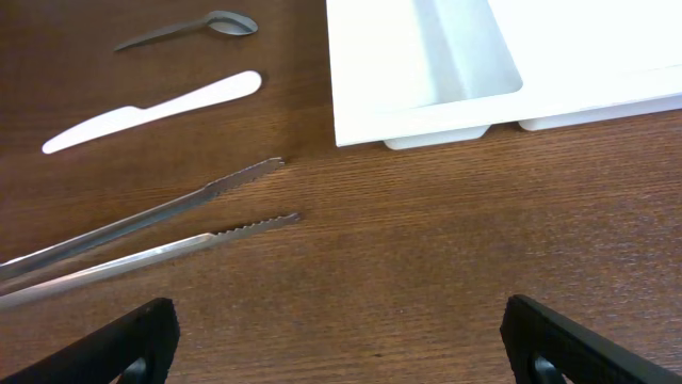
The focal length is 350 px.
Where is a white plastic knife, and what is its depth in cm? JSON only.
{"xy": [236, 86], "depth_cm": 25.6}
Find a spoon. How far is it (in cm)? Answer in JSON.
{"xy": [230, 22], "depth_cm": 28.9}
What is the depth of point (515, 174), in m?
0.192
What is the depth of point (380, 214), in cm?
19.4
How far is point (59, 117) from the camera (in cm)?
27.8
